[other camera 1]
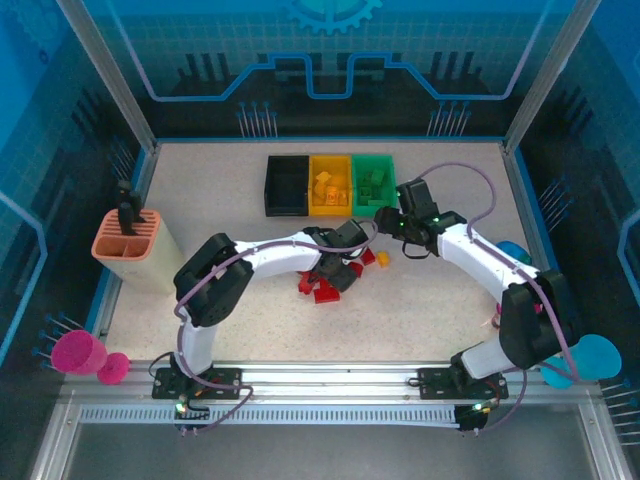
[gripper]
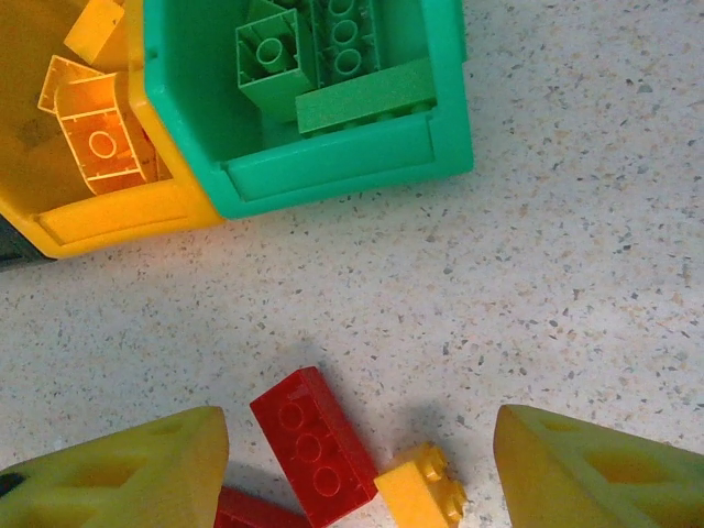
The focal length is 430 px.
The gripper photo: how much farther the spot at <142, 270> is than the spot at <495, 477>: 8 cm
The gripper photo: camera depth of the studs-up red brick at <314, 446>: 19 cm
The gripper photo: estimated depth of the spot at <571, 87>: 19 cm
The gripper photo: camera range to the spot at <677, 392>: 17 cm
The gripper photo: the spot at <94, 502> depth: 6 cm
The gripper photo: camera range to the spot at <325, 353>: 22 cm
